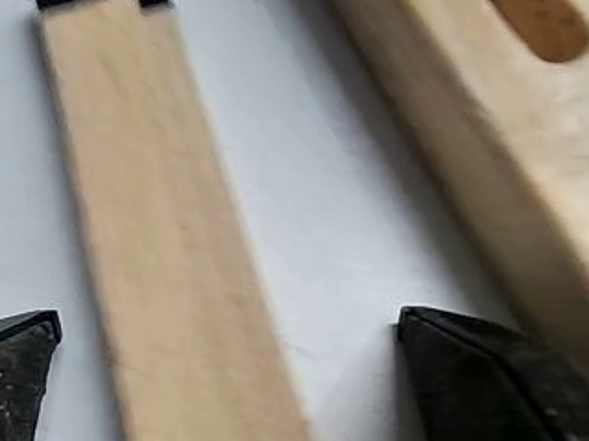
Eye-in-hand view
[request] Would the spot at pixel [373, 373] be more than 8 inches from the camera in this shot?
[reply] Nope.
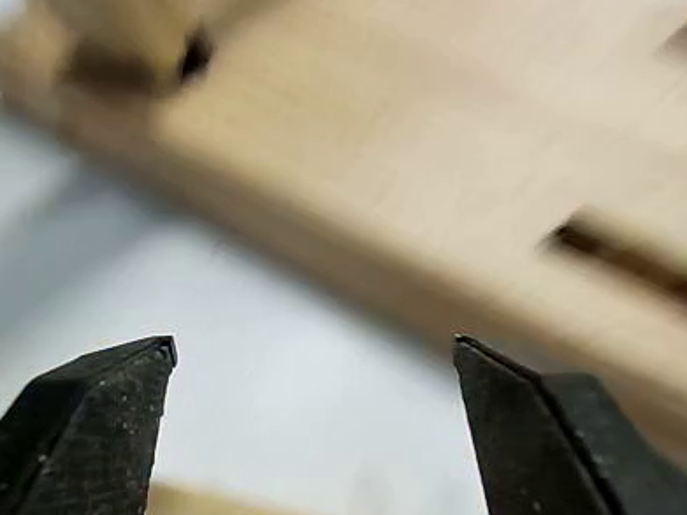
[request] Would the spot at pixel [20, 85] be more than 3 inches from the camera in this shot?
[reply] Yep.
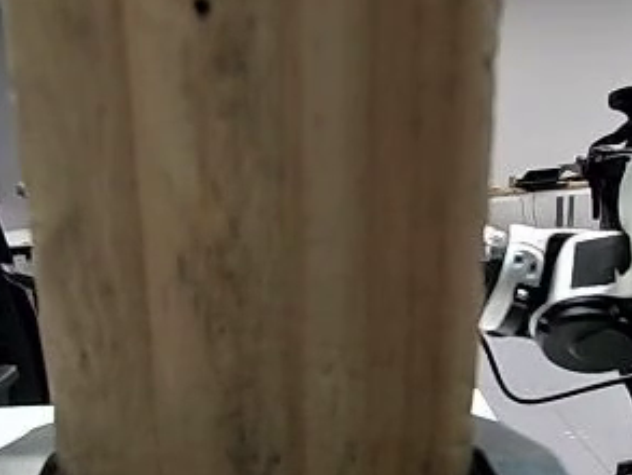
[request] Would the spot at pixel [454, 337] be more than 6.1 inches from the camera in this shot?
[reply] Nope.
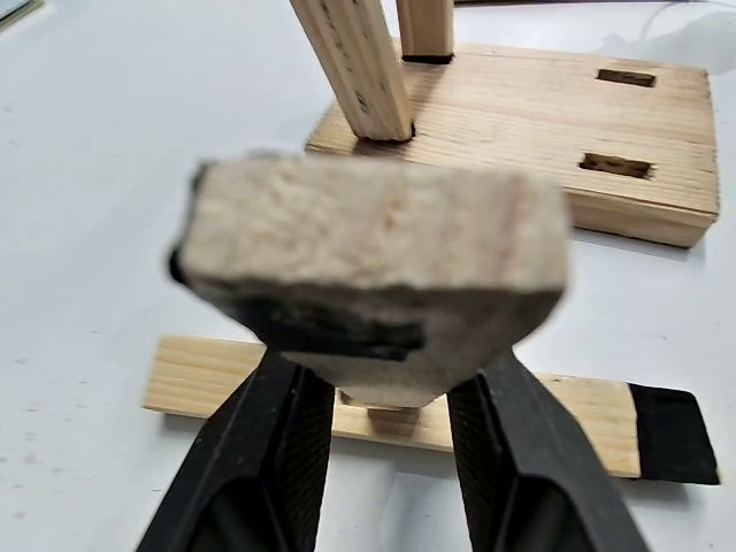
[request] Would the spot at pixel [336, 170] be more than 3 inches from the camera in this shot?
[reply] Nope.
